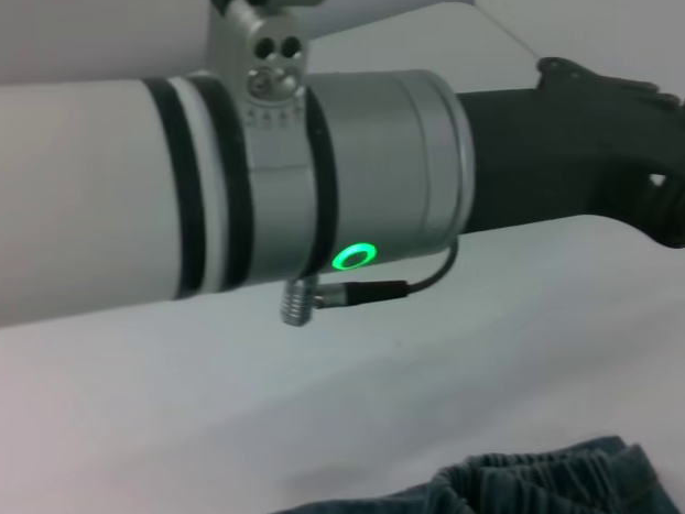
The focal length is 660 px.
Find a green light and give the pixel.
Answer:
(357,257)

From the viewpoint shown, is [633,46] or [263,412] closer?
[263,412]

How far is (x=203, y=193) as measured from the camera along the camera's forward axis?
171 mm

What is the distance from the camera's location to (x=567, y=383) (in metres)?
0.353

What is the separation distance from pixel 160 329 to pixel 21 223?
25.8 cm

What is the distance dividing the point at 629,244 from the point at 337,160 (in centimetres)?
29.3

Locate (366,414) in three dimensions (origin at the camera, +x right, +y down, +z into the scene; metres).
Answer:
(0.013, 0.083, 0.352)

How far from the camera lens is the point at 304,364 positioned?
0.378 m

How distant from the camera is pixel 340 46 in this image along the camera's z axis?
0.612 metres

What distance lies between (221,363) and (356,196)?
8.88 inches

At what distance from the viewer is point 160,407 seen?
368 millimetres

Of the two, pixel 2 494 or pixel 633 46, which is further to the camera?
pixel 633 46

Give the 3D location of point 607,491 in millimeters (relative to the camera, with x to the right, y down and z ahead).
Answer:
(119, 105, 301)

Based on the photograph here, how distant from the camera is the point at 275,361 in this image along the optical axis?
38.2 centimetres

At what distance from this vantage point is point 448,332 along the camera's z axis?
1.252ft

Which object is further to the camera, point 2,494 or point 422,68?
point 422,68

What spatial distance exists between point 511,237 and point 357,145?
264 millimetres

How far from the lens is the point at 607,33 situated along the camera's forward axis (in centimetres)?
57.7
